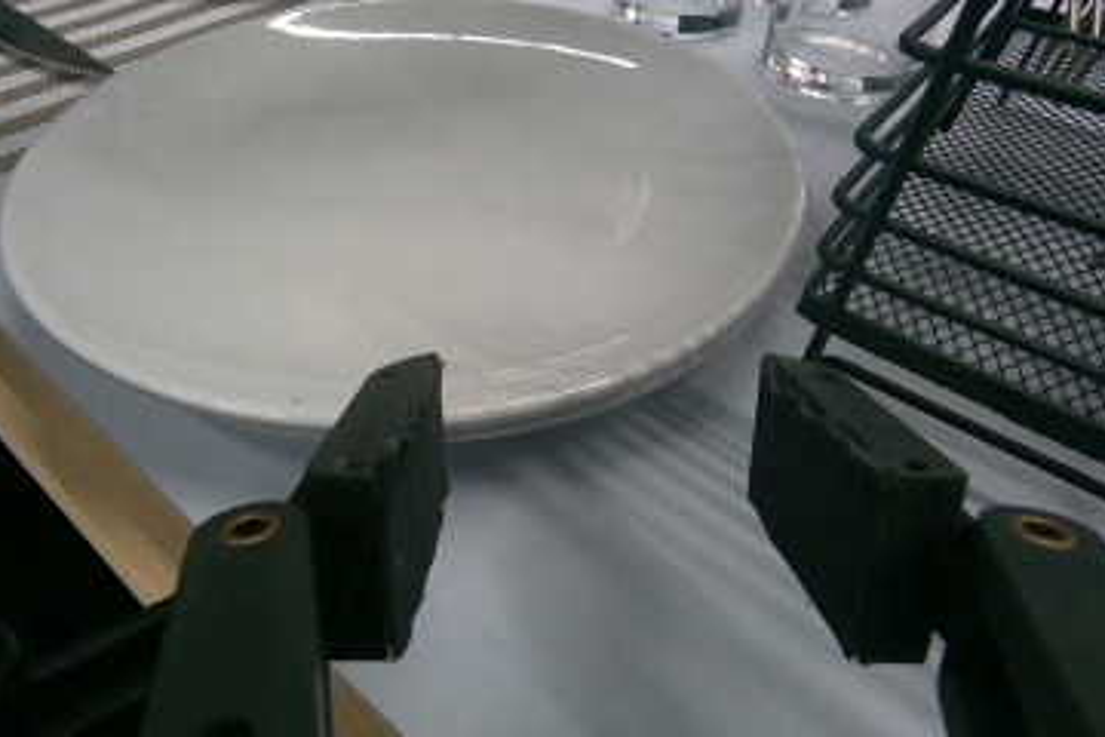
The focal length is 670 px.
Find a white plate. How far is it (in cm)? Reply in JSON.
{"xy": [397, 182], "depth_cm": 20.1}
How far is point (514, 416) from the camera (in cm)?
12.1
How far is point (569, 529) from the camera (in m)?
0.128
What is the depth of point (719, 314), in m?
0.137
